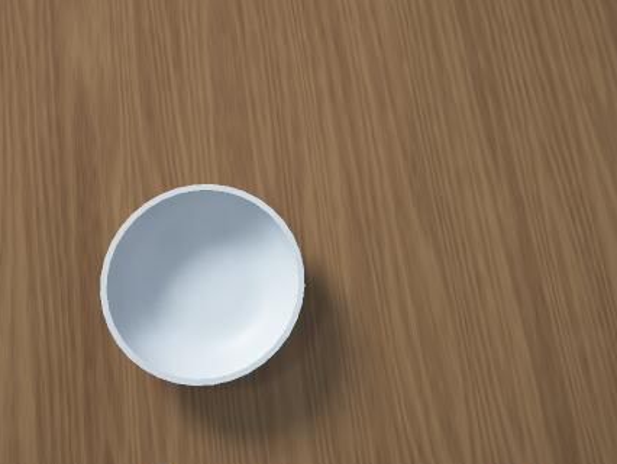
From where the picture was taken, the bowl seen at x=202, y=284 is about 27.3 centimeters away.
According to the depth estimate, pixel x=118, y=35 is 31.0 centimeters from the camera.
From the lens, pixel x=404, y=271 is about 28.0 centimeters away.
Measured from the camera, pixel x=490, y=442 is 26.0 centimeters away.
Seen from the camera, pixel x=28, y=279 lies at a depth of 27.6 centimeters.
